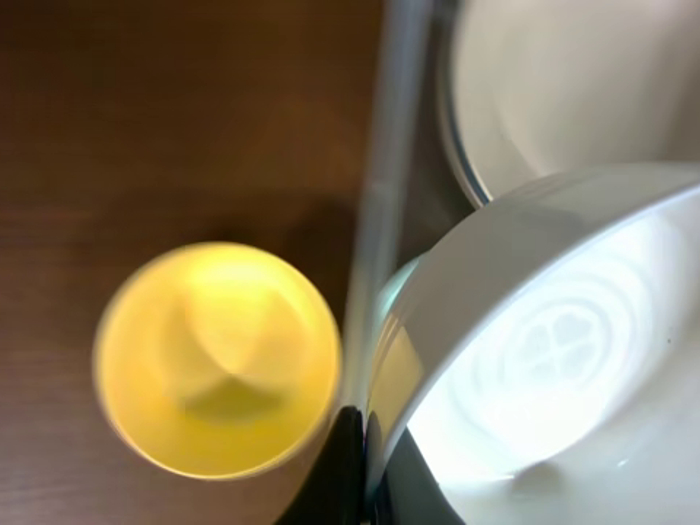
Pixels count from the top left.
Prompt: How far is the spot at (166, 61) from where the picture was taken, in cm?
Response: Its depth is about 29.0 centimetres.

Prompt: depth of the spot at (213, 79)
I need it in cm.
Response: About 29.3 centimetres from the camera.

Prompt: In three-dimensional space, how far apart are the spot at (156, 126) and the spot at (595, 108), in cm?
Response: It comes to 27.3 centimetres.

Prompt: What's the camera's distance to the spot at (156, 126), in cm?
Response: 28.9 centimetres.

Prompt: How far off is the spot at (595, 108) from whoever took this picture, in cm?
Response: Maybe 29.3 centimetres.

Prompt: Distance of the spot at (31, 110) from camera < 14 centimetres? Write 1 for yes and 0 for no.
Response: 0

